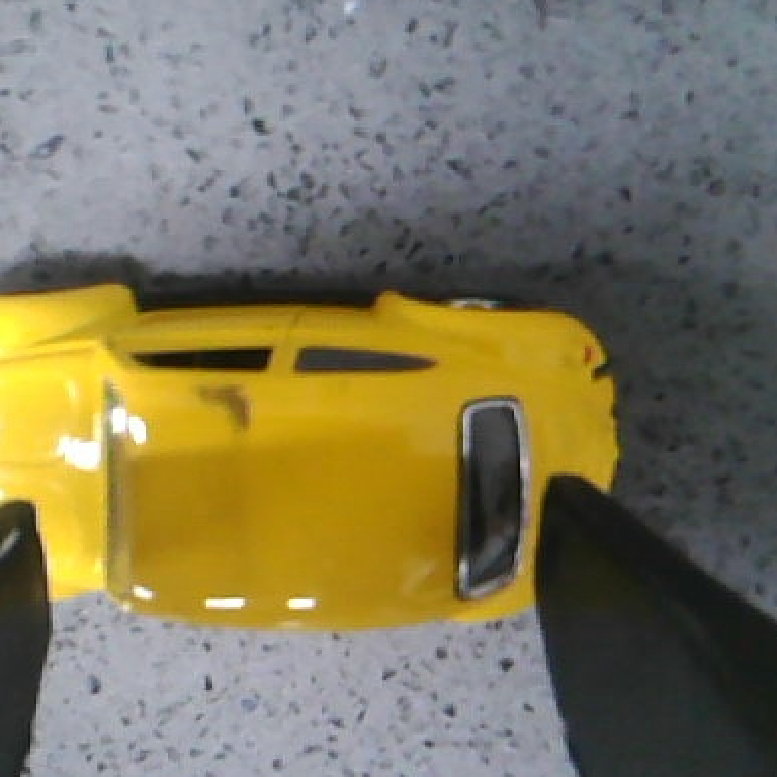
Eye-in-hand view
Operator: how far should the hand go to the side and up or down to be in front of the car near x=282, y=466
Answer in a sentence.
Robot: The gripper is lined up with the car near x=282, y=466 once it moves 3 mm left and 6 mm up.
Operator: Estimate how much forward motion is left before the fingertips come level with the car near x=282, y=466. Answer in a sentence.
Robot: Depth-wise, along the approach, the car near x=282, y=466 lies in front of the fingers by 12 mm.
